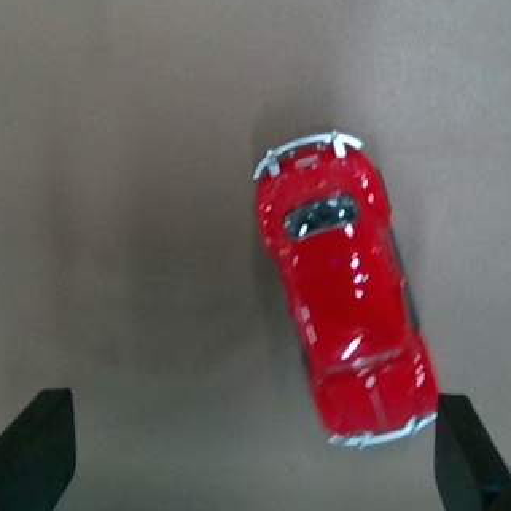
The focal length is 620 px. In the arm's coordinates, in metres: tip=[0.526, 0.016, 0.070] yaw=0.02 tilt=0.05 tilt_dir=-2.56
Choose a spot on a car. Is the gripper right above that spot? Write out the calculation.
Car: at (343, 303)
Going straight down, the gripper lands at: (279, 312)
Offset right in the picture ~ 0.023 m
Offset up in the picture ~ 0.015 m
Picture right, in the arm's axes = (cos(yaw), sin(yaw)) = (cos(0.02), sin(0.02)) = (1.000, 0.020)
Picture up, in the arm's axes = (-sin(yaw), cos(yaw)) = (-0.020, 1.000)
Move = offset right * picture right + offset up * picture up = 0.023 * (1.000, 0.020) + 0.015 * (-0.020, 1.000) = (0.023, 0.015) m
Goal = tip + move = (0.526, 0.016) + (0.023, 0.015) = (0.549, 0.031) m
Length of the move = sqrt(0.023**2 + 0.015**2) = 0.027 m
Lined up (within 0.02 m)? 0.027 >= 0.02, so no
